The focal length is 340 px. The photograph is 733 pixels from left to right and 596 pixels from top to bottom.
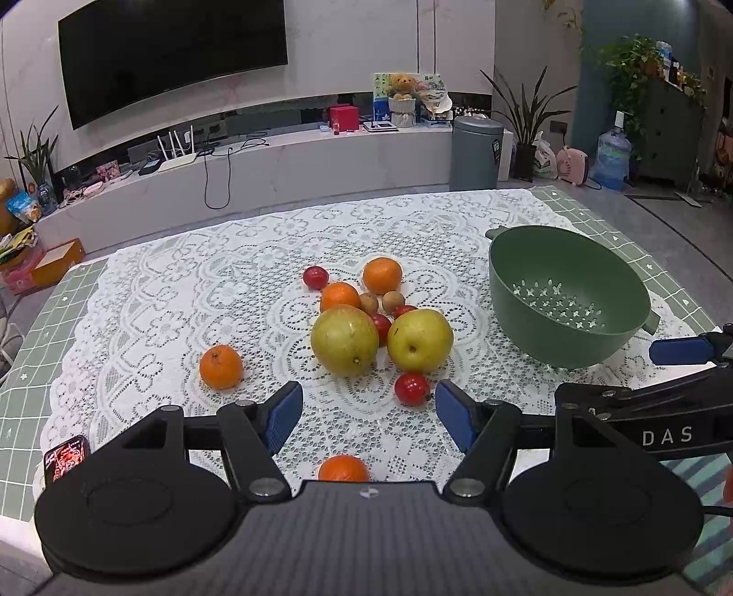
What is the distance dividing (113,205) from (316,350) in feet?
5.61

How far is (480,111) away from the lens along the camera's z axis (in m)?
1.74

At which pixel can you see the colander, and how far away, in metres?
[568,298], 0.404 metres

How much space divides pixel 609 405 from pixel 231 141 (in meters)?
1.88

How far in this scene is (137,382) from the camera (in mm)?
320

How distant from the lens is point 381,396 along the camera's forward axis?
1.024 ft

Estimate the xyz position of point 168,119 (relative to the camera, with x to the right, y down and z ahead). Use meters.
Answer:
(-1.047, -0.978, 1.369)

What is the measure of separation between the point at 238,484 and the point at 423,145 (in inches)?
70.02

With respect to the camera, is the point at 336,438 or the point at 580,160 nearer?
the point at 336,438

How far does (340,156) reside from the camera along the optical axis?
5.045ft

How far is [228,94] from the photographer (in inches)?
54.89

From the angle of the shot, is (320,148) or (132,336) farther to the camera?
(320,148)

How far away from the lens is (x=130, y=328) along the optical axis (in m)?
0.39

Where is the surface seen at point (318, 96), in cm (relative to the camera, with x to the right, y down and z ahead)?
(-26.2, -109.7, 153.4)

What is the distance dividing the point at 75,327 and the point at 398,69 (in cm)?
183.9

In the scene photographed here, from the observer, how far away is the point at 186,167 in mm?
1355

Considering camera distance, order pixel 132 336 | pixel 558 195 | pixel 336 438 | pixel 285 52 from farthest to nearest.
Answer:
pixel 285 52
pixel 558 195
pixel 132 336
pixel 336 438

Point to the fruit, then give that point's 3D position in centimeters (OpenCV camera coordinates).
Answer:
(371, 332), at (0.3, 2.3, 30.9)

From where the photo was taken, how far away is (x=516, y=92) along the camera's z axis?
1673mm
